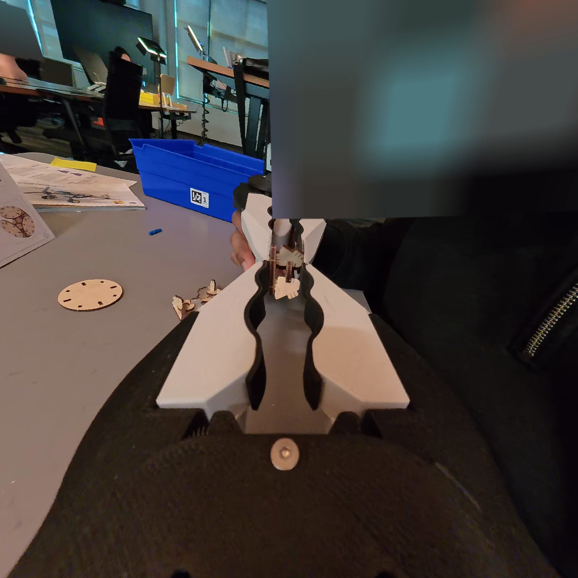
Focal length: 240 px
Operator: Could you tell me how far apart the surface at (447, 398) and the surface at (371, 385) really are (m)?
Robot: Approximately 0.020 metres.
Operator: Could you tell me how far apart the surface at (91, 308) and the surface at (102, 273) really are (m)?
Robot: Approximately 0.067 metres.
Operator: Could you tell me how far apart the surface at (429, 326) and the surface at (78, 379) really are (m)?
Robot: Approximately 0.306 metres.
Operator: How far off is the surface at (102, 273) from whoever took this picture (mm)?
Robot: Approximately 289 millimetres.
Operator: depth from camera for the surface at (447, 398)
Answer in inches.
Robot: Approximately 2.6 inches.
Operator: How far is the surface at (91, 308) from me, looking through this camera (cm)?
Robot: Approximately 24.0 centimetres.
